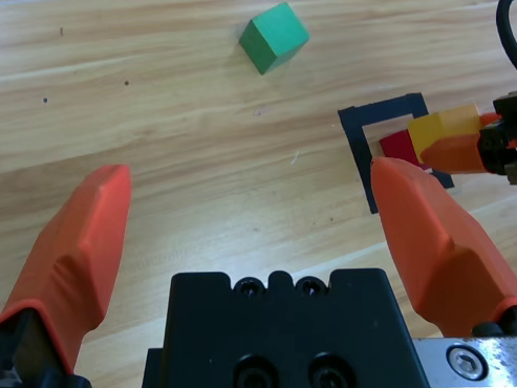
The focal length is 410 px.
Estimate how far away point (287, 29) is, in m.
0.357
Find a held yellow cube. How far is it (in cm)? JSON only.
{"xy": [447, 128], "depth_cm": 32.9}
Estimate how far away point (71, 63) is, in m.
0.347
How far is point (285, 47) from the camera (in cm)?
35.3
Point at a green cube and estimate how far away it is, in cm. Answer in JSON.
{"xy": [275, 38], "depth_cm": 35.3}
